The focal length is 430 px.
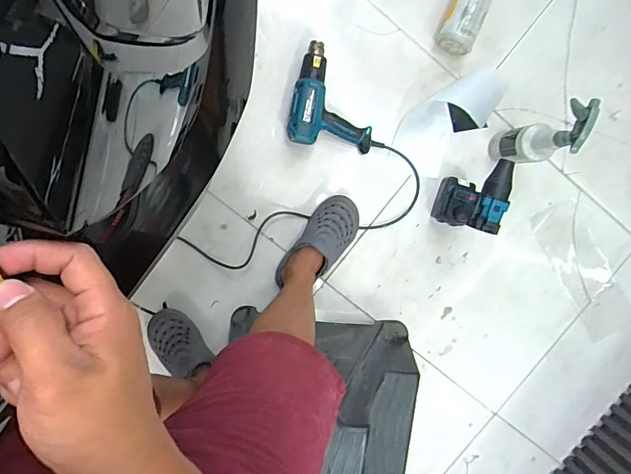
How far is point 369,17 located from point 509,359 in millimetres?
960

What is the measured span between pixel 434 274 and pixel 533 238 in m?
0.294

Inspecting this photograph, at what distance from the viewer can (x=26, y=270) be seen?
21.9cm

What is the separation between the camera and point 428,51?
1054mm

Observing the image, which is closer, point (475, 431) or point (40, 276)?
point (40, 276)

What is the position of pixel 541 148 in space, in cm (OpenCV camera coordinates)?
(49.6, -19.4, 94.4)

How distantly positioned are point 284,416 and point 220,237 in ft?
2.040

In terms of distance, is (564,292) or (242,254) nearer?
(242,254)

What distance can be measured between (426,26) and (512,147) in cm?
36.1

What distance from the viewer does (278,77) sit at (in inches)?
40.34

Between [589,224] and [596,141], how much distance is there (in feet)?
0.747

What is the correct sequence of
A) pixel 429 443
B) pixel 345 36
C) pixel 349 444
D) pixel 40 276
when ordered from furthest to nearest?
pixel 429 443 → pixel 345 36 → pixel 349 444 → pixel 40 276

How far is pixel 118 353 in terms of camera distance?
210mm

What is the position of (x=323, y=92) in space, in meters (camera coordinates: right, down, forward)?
(0.019, -0.337, 1.004)

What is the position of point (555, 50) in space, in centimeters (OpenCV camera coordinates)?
(62.7, -48.8, 112.3)

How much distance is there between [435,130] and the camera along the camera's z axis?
1087 mm

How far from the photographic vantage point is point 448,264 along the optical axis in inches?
44.26

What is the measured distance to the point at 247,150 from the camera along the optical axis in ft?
3.426

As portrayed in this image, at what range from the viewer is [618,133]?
112.9cm

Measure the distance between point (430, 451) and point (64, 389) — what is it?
45.83 inches

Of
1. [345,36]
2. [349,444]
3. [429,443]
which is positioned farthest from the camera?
[429,443]

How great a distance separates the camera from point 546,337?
118.6cm

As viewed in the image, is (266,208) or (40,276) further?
(266,208)
